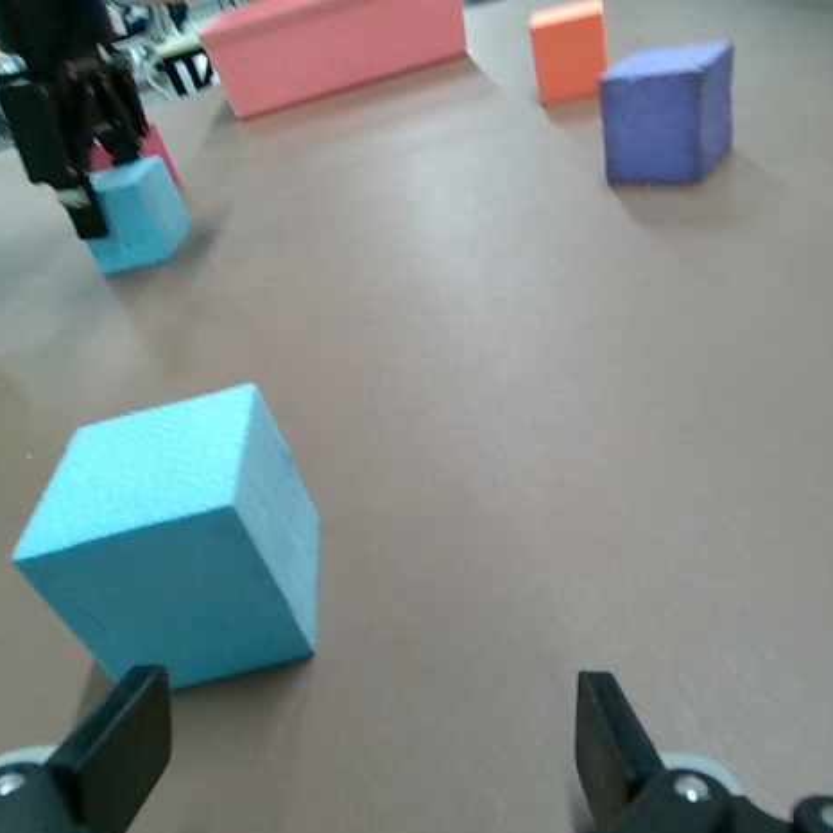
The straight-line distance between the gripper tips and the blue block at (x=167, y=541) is 0.06 metres.
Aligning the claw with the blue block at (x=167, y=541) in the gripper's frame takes 0.05 metres to the left and 0.03 metres up.
